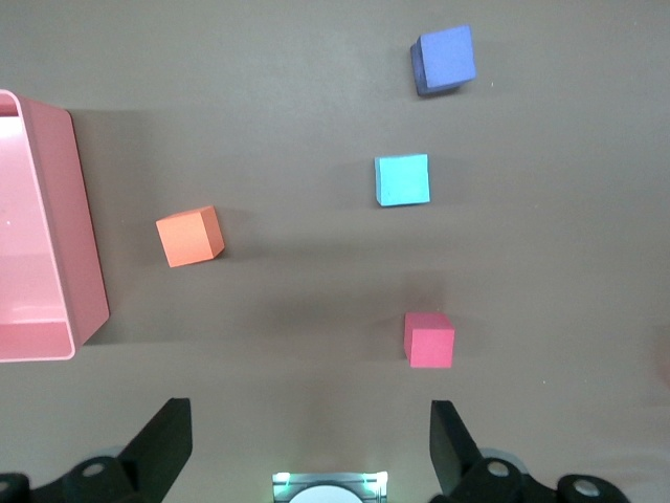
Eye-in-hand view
Is the point at x=159, y=189 nearer to the point the photo was taken from than the point at x=599, y=424? (yes/no) Answer: yes
Checking: how far is the point at x=507, y=288 from my camera right now? (in m) Round it. Answer: around 0.61 metres
Please estimate how far the point at x=159, y=189 lies from the point at x=507, y=288. (in m) Round it. Answer: around 0.53 metres
camera distance: the point at x=37, y=233 less than the point at x=254, y=474? (yes/no) Answer: yes
Compute the norm of the vector from the point at x=21, y=271 to the point at x=37, y=233. (in m) Round it. Answer: around 0.07 metres
